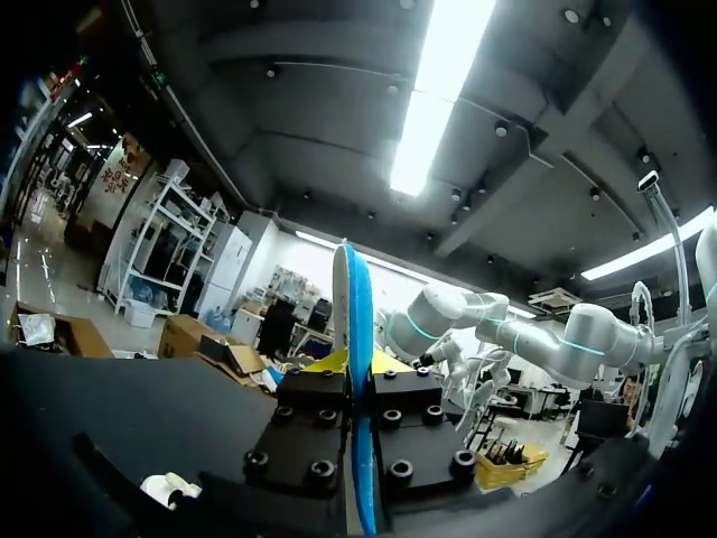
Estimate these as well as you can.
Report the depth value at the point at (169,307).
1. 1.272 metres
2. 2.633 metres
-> 2
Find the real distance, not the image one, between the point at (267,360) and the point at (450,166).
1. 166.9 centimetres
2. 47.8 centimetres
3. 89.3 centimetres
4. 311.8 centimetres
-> 4
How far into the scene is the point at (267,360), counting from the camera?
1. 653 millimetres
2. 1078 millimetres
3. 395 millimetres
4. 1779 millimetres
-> 4
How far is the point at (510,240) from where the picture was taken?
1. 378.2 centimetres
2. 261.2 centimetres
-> 1
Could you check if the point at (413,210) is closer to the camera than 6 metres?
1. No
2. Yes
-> 2
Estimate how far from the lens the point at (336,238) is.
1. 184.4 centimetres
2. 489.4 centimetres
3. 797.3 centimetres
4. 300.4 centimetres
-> 2
